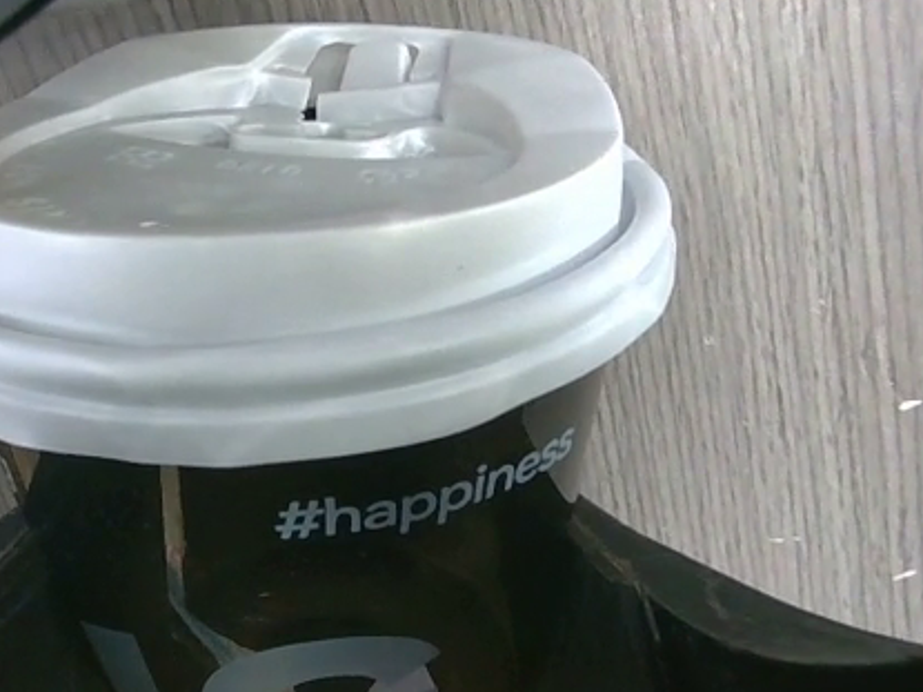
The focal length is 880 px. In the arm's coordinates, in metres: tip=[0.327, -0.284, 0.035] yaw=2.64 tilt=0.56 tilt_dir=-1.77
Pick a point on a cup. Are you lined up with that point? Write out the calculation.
Cup: pixel (296, 290)
Where the gripper would land: (315, 478)
Offset right in the picture ≈ 0.011 m (as if seen from straight overhead; perspective puts the point's pixel left of the landing spot)
Offset up in the picture ≈ 0.051 m
Picture right, in the arm's axes = (cos(yaw), sin(yaw)) = (cos(2.64), sin(2.64)) = (-0.877, 0.481)
Picture up, in the arm's axes = (-sin(yaw), cos(yaw)) = (-0.481, -0.877)
Move = offset right * picture right + offset up * picture up = 0.011 * (-0.877, 0.481) + 0.051 * (-0.481, -0.877) = (-0.034, -0.039) m
Target = tip + move = (0.327, -0.284) + (-0.034, -0.039) = (0.293, -0.323) m
Distance to move = sqrt((-0.034)^2 + (-0.039)^2) = 0.052 m
Lined up (within 0.02 m)? 0.052 >= 0.02, so no
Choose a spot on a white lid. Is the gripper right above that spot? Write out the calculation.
White lid: pixel (159, 268)
Where the gripper would land: (315, 478)
Offset right in the picture ≈ 0.000 m
Offset up in the picture ≈ 0.051 m
Picture right, in the arm's axes = (cos(yaw), sin(yaw)) = (cos(2.64), sin(2.64)) = (-0.877, 0.481)
Picture up, in the arm's axes = (-sin(yaw), cos(yaw)) = (-0.481, -0.877)
Move = offset right * picture right + offset up * picture up = 0.000 * (-0.877, 0.481) + 0.051 * (-0.481, -0.877) = (-0.025, -0.045) m
Target = tip + move = (0.327, -0.284) + (-0.025, -0.045) = (0.302, -0.329) m
Distance to move = sqrt((-0.025)^2 + (-0.045)^2) = 0.051 m
Lined up (within 0.02 m)? 0.051 >= 0.02, so no
